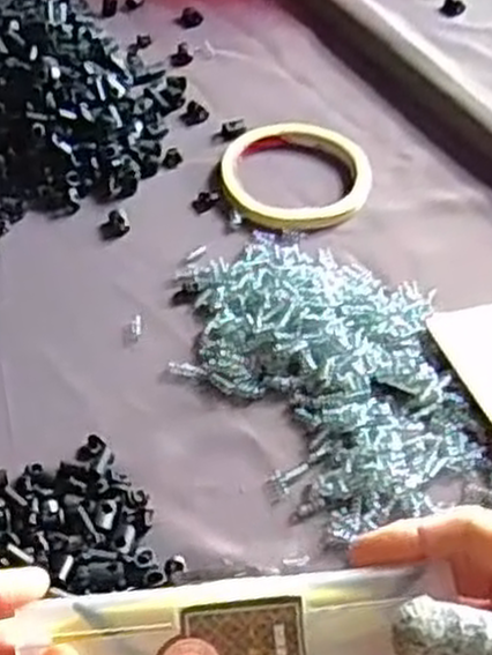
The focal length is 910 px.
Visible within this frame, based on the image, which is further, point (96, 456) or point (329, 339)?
point (329, 339)

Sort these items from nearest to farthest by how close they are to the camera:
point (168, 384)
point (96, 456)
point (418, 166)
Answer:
point (96, 456)
point (168, 384)
point (418, 166)

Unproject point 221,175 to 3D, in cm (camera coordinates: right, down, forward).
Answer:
(-1.7, -9.5, 58.2)

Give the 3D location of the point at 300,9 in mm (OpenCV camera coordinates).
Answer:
(39, -242, 731)

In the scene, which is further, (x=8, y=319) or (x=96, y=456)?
(x=8, y=319)

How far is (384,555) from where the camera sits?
1.071 ft

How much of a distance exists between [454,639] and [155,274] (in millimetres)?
287

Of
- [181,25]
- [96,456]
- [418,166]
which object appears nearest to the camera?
[96,456]

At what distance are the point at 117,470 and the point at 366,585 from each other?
0.149 m

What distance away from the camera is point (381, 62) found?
694mm

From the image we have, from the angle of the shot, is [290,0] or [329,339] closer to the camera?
[329,339]

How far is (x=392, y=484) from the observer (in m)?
0.449

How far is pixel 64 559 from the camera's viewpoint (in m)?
0.382

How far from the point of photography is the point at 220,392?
475 mm

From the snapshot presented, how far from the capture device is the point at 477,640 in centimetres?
29.6

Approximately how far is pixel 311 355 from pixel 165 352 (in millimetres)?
76

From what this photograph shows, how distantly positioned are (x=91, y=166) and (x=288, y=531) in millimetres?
261

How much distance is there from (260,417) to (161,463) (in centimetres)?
6.0

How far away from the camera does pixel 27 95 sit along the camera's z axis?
0.554 m

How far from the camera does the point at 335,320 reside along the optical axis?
0.501 metres

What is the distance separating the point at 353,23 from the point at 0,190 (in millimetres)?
309

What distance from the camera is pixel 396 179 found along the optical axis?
24.51 inches

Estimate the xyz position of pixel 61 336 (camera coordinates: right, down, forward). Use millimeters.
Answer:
(-99, 5, 484)
